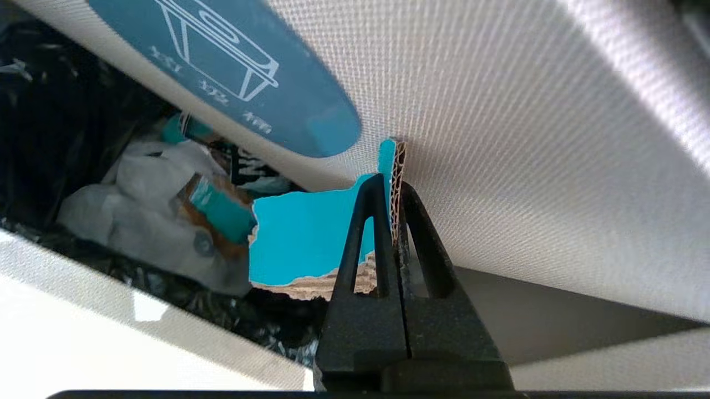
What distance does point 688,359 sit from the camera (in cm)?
14.9
